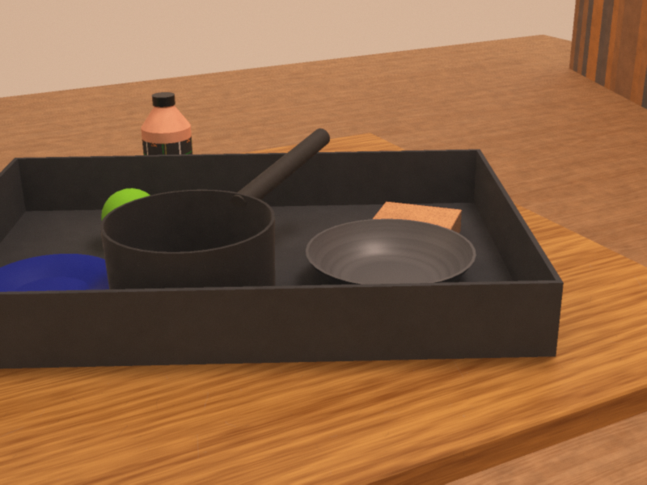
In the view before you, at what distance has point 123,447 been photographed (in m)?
0.696

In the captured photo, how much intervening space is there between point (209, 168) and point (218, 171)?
0.013 metres

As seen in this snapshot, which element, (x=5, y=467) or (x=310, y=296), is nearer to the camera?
(x=5, y=467)

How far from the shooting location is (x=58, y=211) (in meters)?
1.166

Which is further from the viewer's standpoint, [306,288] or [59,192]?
[59,192]

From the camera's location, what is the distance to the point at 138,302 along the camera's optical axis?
2.573 feet

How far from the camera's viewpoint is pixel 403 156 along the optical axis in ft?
3.772

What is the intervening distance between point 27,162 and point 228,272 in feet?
1.487

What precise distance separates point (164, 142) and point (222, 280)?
1.306ft

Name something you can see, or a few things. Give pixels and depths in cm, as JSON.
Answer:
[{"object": "bowl", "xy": [390, 253], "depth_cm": 100.7}]

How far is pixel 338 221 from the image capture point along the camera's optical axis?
1.122 meters

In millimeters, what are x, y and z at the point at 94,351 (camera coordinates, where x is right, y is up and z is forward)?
(-207, -98, 802)

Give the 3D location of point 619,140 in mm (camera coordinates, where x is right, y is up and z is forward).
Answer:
(1426, 494, 4296)

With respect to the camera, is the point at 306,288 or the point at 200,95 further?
the point at 200,95

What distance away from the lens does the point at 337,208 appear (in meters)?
1.164

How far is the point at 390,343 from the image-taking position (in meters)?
0.806

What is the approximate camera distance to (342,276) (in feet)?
3.146

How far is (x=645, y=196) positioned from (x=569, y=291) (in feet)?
9.312
